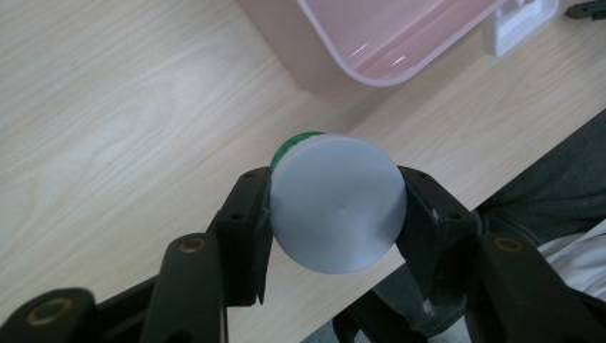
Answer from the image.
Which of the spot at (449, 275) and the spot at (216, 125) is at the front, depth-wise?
the spot at (449, 275)
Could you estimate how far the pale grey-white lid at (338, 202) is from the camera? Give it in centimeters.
8.7 cm
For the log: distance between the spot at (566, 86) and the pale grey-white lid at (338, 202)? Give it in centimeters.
34.5 cm
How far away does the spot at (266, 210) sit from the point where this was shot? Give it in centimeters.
8.6 cm
